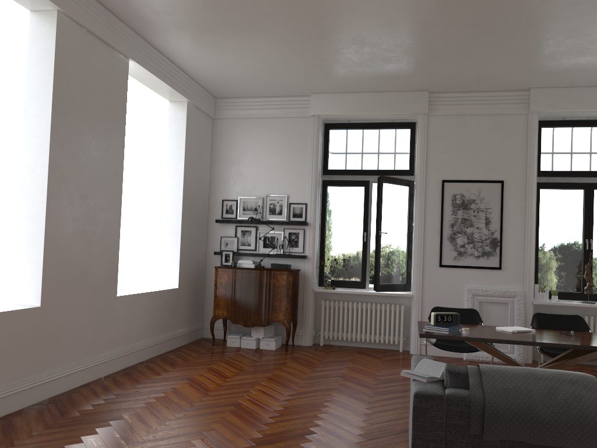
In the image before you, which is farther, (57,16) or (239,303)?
(239,303)

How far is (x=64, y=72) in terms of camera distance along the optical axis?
16.3 ft

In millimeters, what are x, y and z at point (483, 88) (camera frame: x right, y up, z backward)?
(2736, 2162, -7640)

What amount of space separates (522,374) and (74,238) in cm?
424

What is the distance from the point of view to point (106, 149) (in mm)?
5708

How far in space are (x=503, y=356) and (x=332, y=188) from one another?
4208 millimetres

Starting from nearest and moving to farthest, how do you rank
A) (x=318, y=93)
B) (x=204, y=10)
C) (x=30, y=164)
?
(x=30, y=164), (x=204, y=10), (x=318, y=93)

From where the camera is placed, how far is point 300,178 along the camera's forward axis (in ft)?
27.3

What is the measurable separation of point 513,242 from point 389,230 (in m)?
1.80

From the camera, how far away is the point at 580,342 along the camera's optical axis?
186 inches

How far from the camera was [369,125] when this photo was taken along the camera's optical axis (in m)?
8.38

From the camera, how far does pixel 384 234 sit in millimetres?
7826

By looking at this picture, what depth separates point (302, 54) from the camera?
660cm

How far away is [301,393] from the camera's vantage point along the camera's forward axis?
5405mm

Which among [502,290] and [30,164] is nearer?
[30,164]

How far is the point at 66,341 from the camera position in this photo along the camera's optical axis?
5139 mm

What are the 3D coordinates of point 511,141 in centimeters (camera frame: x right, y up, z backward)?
(316, 139, -767)

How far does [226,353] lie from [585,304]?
16.9 ft

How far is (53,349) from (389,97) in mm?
5759

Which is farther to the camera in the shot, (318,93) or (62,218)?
(318,93)

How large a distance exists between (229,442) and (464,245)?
505 cm

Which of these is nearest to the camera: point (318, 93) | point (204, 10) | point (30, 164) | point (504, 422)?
point (504, 422)

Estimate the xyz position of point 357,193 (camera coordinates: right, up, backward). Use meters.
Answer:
(0.96, 0.68, -8.40)
